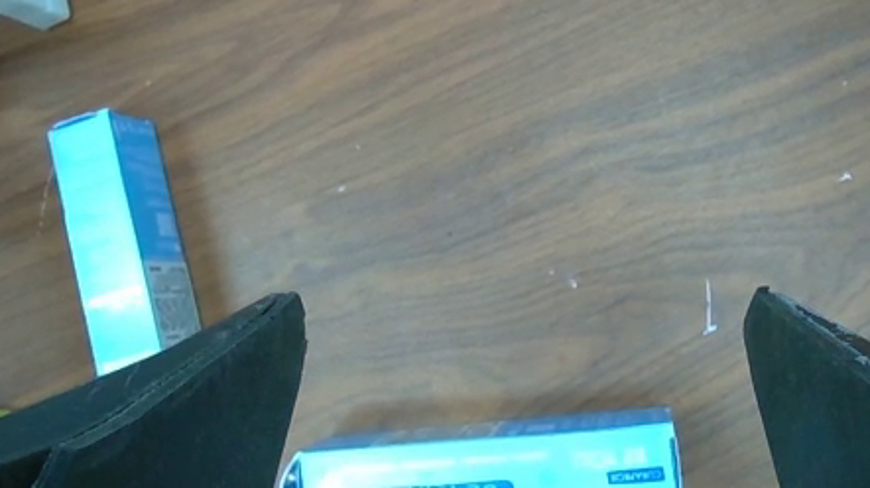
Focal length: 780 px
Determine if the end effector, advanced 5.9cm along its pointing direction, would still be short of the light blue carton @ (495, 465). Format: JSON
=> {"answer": false}
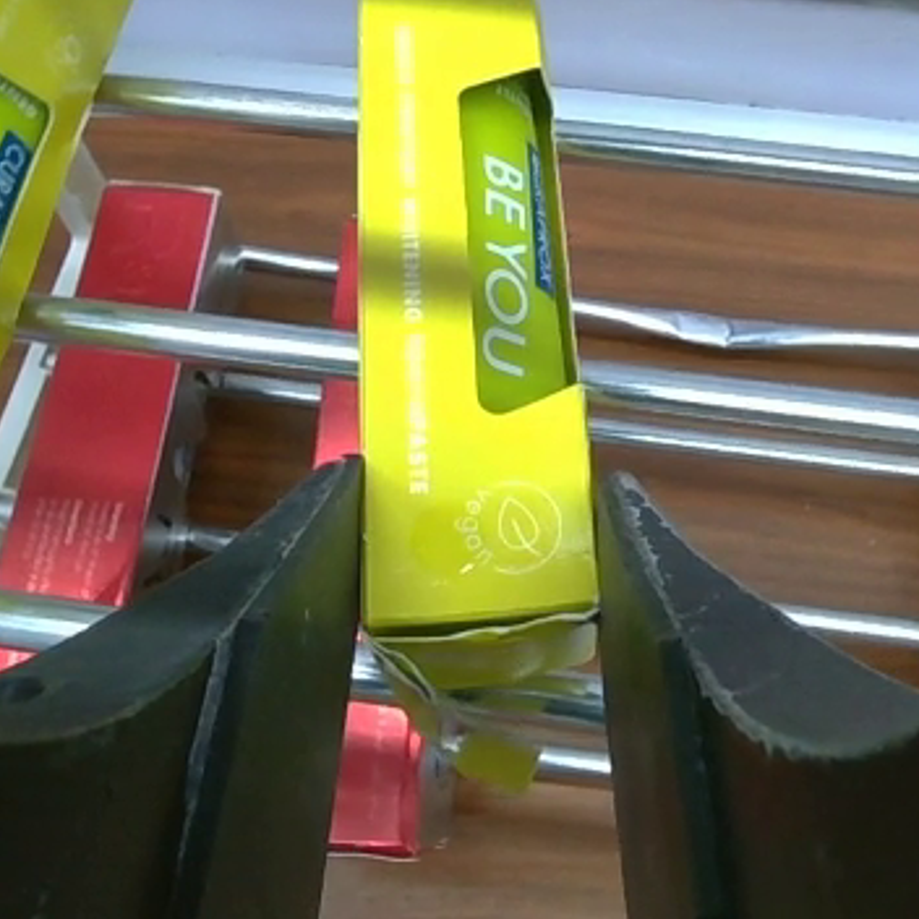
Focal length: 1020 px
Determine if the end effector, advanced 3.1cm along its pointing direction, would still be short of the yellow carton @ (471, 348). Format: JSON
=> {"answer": false}
